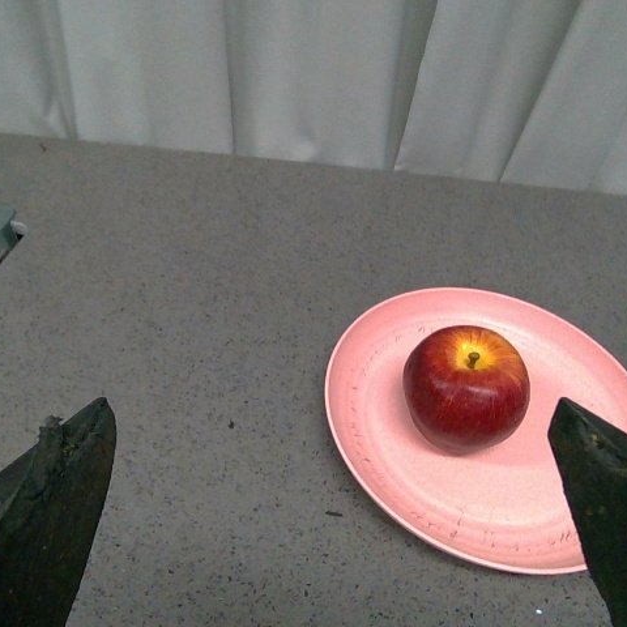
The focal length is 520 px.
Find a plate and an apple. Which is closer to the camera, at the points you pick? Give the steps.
Plate: at (384, 450), depth ≈ 35.8 cm
Apple: at (468, 388), depth ≈ 31.3 cm
Depths: 31.3 < 35.8
Answer: apple
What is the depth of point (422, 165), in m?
0.631
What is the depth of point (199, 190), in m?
0.603
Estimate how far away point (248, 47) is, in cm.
57.7
